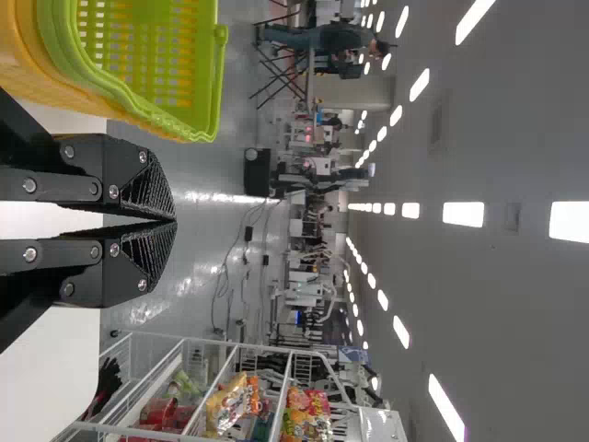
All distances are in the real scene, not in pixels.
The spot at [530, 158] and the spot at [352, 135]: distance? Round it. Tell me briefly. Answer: It comes to 19ft.
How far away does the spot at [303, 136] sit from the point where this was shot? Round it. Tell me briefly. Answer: 24ft from the camera.
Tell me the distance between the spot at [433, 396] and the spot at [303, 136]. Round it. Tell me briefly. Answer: Close to 17ft.
